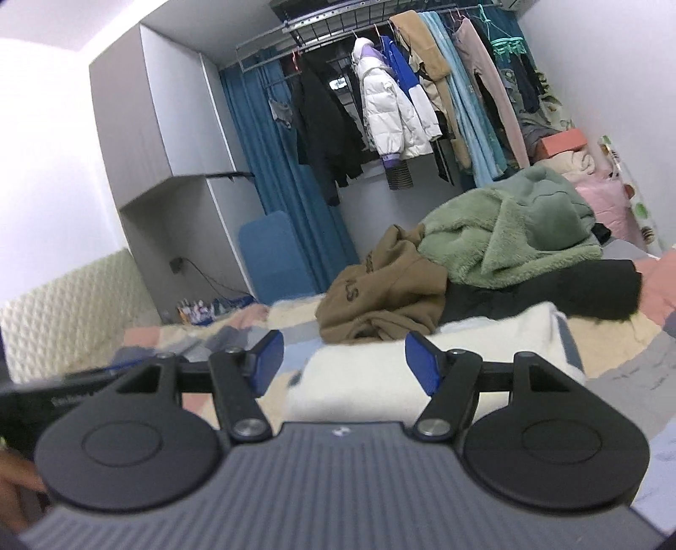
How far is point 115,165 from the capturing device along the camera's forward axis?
1395mm

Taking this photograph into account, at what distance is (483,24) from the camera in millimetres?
1372

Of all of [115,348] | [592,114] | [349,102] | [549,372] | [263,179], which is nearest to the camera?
[549,372]

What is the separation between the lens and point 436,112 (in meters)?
1.46

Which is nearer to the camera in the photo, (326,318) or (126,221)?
(326,318)

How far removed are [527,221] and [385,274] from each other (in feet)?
1.22

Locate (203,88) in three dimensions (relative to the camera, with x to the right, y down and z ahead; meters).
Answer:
(-1.041, -1.299, 1.911)

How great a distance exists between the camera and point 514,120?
4.423 feet

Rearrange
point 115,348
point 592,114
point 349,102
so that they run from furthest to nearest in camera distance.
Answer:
point 349,102 → point 592,114 → point 115,348

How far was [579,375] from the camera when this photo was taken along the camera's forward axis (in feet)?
0.93

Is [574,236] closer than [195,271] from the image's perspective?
Yes

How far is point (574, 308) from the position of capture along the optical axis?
1.514 ft

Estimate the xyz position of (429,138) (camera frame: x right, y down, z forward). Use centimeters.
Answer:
(41.8, -60.3, 139.7)

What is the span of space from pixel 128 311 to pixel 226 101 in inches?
73.82

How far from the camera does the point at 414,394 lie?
359mm

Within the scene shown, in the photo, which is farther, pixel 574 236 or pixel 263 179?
pixel 263 179

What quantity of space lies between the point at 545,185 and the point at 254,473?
864mm

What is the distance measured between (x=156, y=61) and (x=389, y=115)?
4.739ft

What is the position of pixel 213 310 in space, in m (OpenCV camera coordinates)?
(-0.789, 0.290, 1.791)

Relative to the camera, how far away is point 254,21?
177.8 centimetres

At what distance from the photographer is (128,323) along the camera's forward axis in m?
1.28

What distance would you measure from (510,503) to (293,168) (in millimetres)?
2584

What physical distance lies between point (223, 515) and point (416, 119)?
1.58 metres
